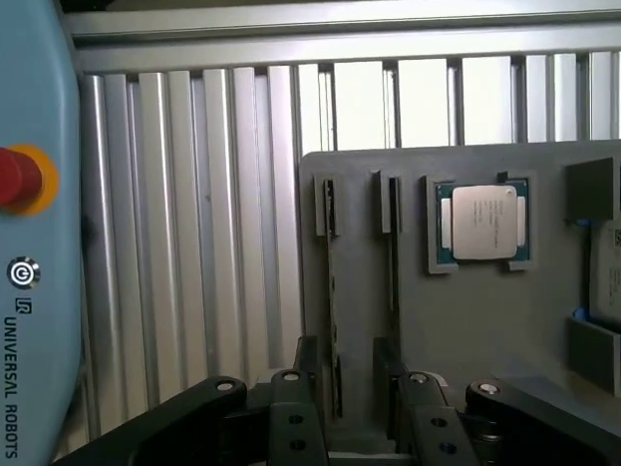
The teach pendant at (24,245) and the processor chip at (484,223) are 253 mm apart.
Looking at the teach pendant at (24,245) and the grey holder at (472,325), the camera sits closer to the teach pendant.
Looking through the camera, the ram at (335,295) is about 240 mm away.
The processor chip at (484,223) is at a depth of 223 mm.
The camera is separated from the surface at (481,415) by 99 mm.
